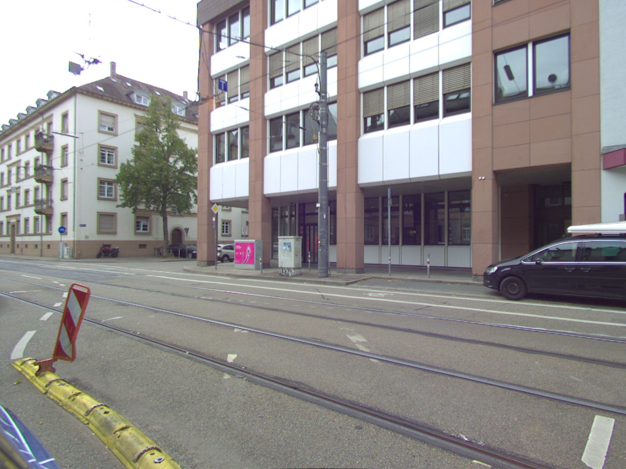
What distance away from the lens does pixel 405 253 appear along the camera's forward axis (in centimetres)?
1958

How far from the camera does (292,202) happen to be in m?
23.2

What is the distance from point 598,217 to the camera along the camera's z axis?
11199mm

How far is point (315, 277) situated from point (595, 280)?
981 cm

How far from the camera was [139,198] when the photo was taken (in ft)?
111

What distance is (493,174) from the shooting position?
1319 cm

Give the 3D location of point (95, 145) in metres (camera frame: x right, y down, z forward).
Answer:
(-20.55, -8.22, 37.52)

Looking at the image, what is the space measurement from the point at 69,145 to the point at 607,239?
4217 centimetres

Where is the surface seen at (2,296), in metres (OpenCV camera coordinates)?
(-8.55, 1.67, 11.03)

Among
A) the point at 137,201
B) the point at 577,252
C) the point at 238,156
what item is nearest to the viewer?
the point at 577,252

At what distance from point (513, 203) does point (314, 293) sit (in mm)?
10052

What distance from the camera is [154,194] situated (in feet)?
110

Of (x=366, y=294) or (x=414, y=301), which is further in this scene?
(x=366, y=294)

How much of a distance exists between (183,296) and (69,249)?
3129 centimetres

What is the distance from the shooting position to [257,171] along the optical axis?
20.9m

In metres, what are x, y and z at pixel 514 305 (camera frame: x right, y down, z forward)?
(4.88, 1.68, 9.30)

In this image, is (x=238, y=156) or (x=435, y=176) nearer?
(x=435, y=176)

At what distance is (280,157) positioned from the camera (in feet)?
65.5

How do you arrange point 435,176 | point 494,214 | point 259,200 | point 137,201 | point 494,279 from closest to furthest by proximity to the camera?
point 494,279, point 494,214, point 435,176, point 259,200, point 137,201

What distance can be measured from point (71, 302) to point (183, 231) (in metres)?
35.7

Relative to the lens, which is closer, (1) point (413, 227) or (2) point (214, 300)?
(2) point (214, 300)

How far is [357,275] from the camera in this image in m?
16.6

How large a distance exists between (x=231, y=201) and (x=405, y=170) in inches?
436
